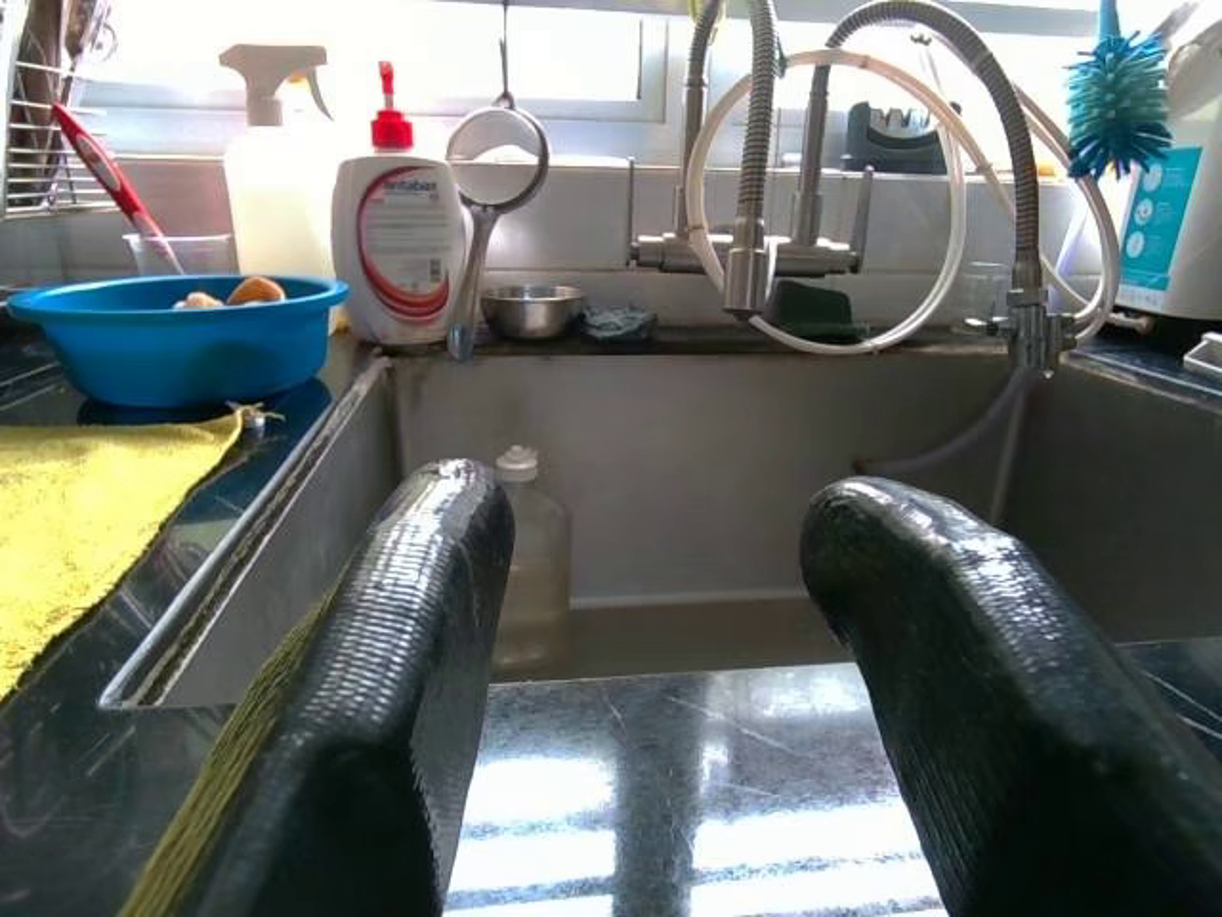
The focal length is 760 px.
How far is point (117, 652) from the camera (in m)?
0.199
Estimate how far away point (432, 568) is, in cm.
6.8
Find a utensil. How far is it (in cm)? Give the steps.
Pixel: (524, 314)
Edges: (484, 312), (579, 312)
Size in the image = 579 − 484 = 95 px
Physical size ≈ 7.4 cm
Distance = focal length × physical size ÷ size in the image = 760 × 7.4 ÷ 95 = 59.2 cm
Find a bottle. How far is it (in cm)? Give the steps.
Pixel: (396, 209)
Edges: (399, 111), (399, 344)
Size in the image = 344 − 111 = 233 px
Physical size ≈ 16.6 cm
Distance = focal length × physical size ÷ size in the image = 760 × 16.6 ÷ 233 = 54.1 cm
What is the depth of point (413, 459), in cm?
60.3
